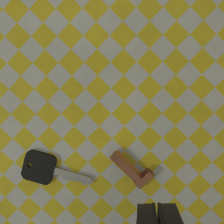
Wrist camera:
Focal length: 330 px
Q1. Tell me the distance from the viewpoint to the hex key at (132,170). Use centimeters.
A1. 24.8 cm

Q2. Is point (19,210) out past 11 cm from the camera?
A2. yes

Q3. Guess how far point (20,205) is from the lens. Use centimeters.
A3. 26.9 cm

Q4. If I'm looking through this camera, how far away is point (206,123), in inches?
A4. 9.7 in

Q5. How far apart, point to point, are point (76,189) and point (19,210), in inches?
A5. 2.0 in

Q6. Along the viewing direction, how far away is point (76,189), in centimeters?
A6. 26.3 cm

